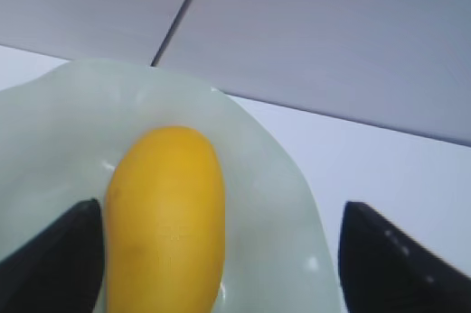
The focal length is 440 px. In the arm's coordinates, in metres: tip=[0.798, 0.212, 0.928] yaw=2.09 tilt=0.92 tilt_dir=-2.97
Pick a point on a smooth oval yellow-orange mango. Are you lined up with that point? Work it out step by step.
Smooth oval yellow-orange mango: pixel (165, 197)
Going straight down, the gripper lands at: (124, 277)
Error right in the image ≈ 0.014 m
Error up in the image ≈ 0.037 m
Image right, in the arm's axes = (cos(yaw), sin(yaw)) = (cos(2.09), sin(2.09)) = (-0.496, 0.868)
Image up, in the arm's axes = (-sin(yaw), cos(yaw)) = (-0.868, -0.496)
Move = error right * image right + error up * image up = 0.014 * (-0.496, 0.868) + 0.037 * (-0.868, -0.496) = (-0.039, -0.006) m
Goal = tip + move = (0.798, 0.212) + (-0.039, -0.006) = (0.759, 0.206) m
Length of the move = sqrt((-0.039)^2 + (-0.006)^2) = 0.039 m
Lined up (within 0.02 m)? 0.039 >= 0.02, so no
